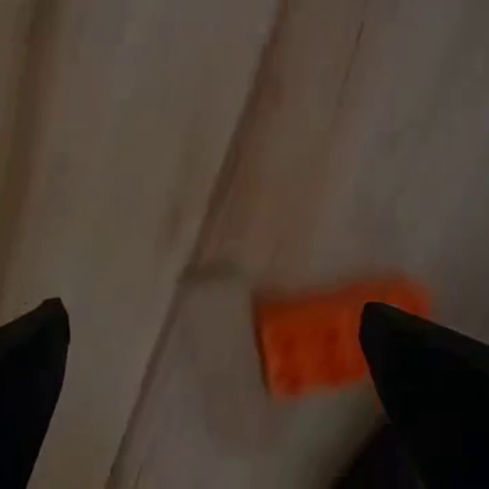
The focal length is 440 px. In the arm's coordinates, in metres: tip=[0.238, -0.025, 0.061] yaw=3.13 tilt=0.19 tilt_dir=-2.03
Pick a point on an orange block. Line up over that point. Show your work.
Orange block: at (307, 323)
Spot straight below the gripper: (194, 265)
Error right in the image ≈ 0.042 m
Error up in the image ≈ -0.021 m
Image right, in the arm's axes = (cos(yaw), sin(yaw)) = (cos(3.13), sin(3.13)) = (-1.000, 0.012)
Image up, in the arm's axes = (-sin(yaw), cos(yaw)) = (-0.012, -1.000)
Move = error right × image right + error up × image up = 0.042 × (-1.000, 0.012) + (-0.021) × (-0.012, -1.000) = (-0.042, 0.022) m
New position = tip + move = (0.238, -0.025) + (-0.042, 0.022) = (0.196, -0.003) m
Length of the move = √((-0.042)² + 0.022²) = 0.047 m
Already lined up (within 0.02 m)? 0.047 ≥ 0.02, so no
